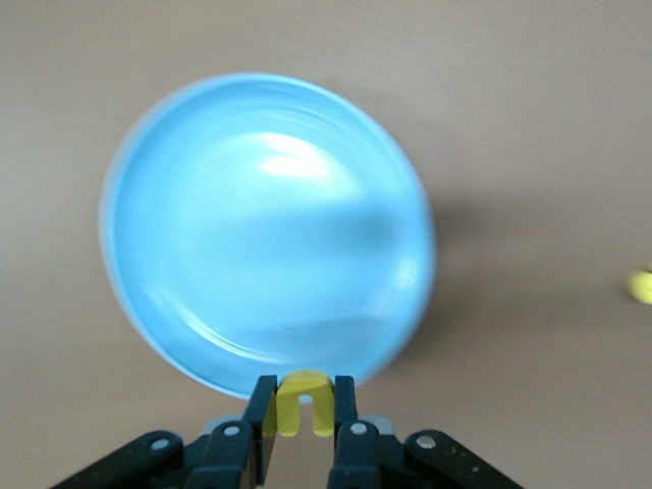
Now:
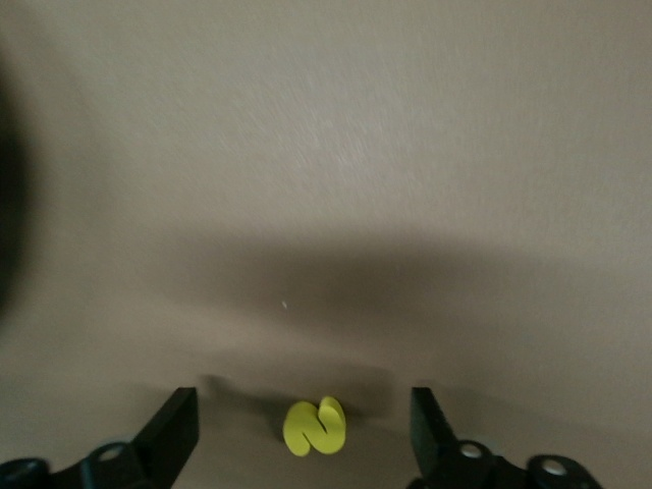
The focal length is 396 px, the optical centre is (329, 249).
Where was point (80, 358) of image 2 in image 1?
[484, 300]
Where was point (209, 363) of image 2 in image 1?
[575, 270]
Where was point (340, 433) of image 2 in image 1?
out of view
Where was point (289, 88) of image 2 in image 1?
[585, 68]
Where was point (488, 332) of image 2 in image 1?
out of view
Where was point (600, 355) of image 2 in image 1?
out of view
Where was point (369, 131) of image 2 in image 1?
out of view
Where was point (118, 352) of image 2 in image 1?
[509, 287]
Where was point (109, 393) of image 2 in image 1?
[510, 316]
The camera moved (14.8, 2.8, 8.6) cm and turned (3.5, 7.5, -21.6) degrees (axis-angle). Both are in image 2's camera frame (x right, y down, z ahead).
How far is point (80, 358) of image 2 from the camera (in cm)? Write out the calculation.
Match in image 1: (484, 300)
Lens distortion: small
Corrected for the turn = (484, 300) rotated by (-3.5, -7.5, 21.6) degrees = (397, 365)
Disparity in x = 397 - 80 = 317 px
Pixels from centre = 397 - 329 = 68 px
Depth = (focal length * move right - pixels from centre * move ahead) / disparity = (396 * 14.8 - 68 * 8.6) / 317 = (5860.8 - 584.8) / 317 = 5276 / 317 = 16.6 cm
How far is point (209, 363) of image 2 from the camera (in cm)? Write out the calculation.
Match in image 1: (575, 270)
Lens distortion: small
Corrected for the turn = (575, 270) rotated by (-3.5, -7.5, 21.6) degrees = (484, 367)
Disparity in x = 484 - 209 = 275 px
Pixels from centre = 484 - 329 = 155 px
Depth = (focal length * move right - pixels from centre * move ahead) / disparity = (396 * 14.8 - 155 * 8.6) / 275 = (5860.8 - 1333) / 275 = 4527.8 / 275 = 16.5 cm
